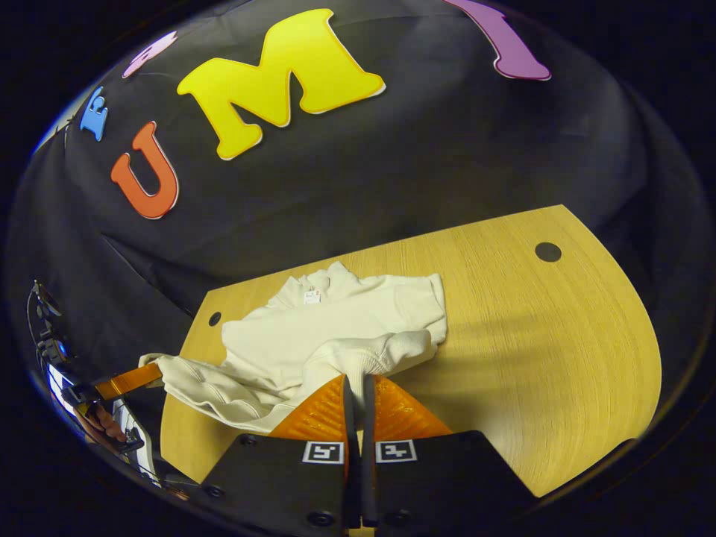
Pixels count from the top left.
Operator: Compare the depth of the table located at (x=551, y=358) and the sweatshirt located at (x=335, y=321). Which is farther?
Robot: sweatshirt
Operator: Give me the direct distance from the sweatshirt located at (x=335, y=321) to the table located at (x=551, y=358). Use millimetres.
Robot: 374
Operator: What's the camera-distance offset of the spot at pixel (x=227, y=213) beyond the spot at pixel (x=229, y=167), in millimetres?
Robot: 87
